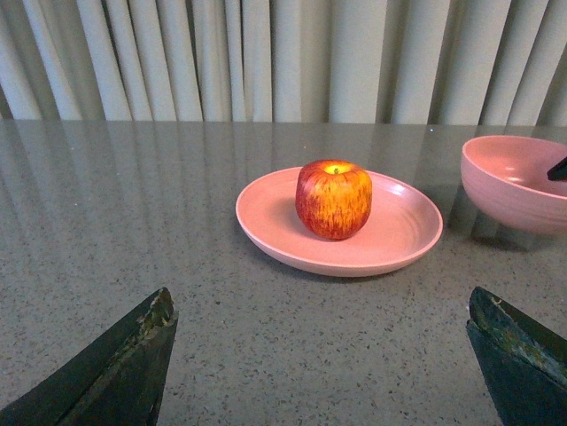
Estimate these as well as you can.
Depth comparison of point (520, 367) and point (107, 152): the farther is point (107, 152).
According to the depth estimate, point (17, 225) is 35.7 cm from the camera.
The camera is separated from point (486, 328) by 9.0 cm.
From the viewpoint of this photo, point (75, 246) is 32.7 cm away.
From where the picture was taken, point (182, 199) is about 41.3 cm away.
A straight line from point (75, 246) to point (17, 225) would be 8.5 cm long.
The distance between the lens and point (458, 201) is 42.4 cm.
